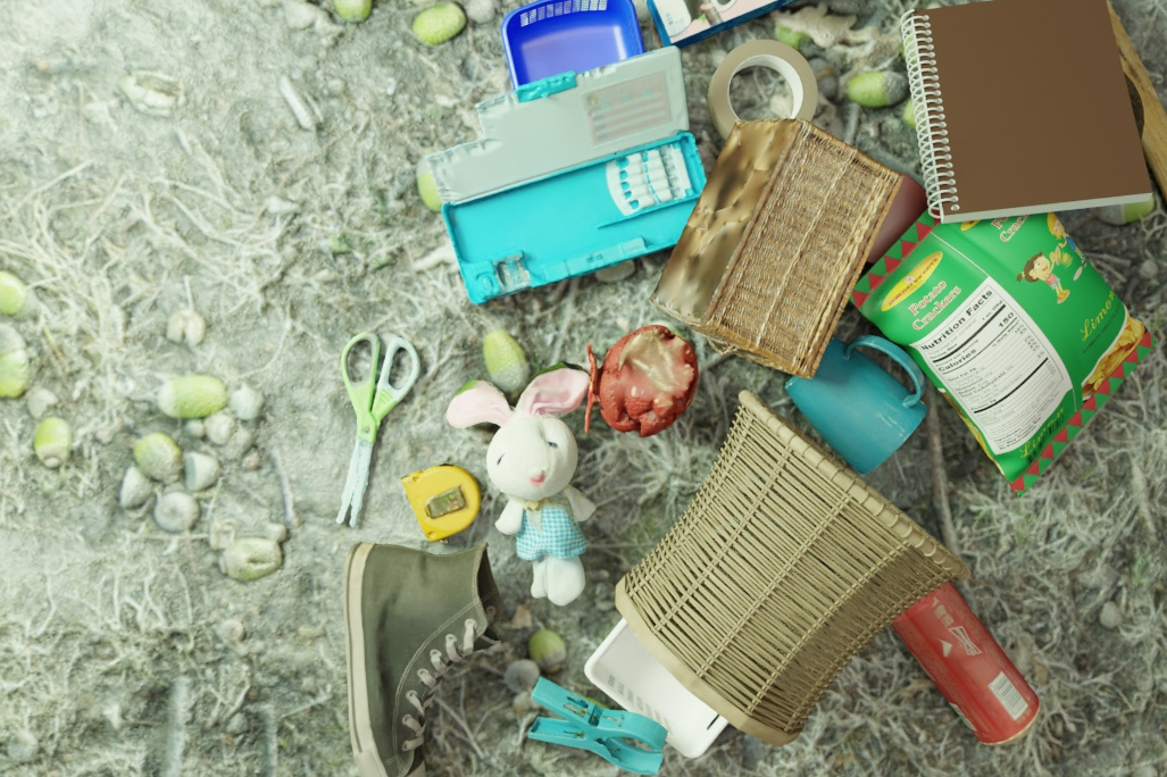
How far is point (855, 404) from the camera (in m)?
0.858
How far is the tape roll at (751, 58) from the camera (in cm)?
92.1
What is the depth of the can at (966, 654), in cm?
93.0
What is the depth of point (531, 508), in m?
0.825
